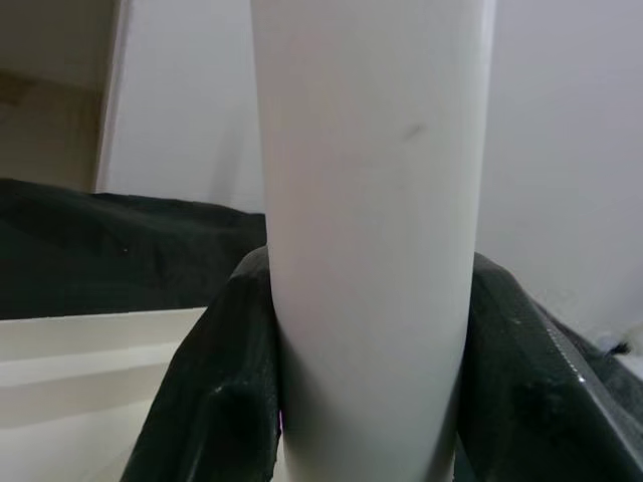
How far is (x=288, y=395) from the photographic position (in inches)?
2.71

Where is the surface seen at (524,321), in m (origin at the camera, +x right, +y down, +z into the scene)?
(0.030, 0.013, 0.061)

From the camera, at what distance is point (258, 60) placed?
0.200ft

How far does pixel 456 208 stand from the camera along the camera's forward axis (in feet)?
0.19

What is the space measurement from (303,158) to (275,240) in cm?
1.4

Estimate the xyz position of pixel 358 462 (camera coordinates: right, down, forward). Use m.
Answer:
(0.005, 0.036, 0.065)

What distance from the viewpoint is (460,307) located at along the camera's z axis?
6.3 cm

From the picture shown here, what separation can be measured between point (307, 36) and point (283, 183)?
0.02 m

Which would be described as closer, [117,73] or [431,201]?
[431,201]

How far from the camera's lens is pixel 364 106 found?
0.05 metres

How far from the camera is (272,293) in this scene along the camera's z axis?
68 millimetres

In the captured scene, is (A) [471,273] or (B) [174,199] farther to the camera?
(B) [174,199]

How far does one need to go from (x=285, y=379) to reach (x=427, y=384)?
23 mm

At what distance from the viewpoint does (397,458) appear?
0.07 metres

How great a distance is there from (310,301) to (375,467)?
0.03 meters

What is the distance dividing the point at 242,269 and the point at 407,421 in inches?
1.49

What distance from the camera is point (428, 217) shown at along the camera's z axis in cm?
5.7

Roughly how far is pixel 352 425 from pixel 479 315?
2.6 centimetres

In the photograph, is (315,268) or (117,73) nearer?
(315,268)

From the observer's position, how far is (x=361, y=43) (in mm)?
53

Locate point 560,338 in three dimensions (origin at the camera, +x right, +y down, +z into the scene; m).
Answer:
(0.034, 0.015, 0.059)
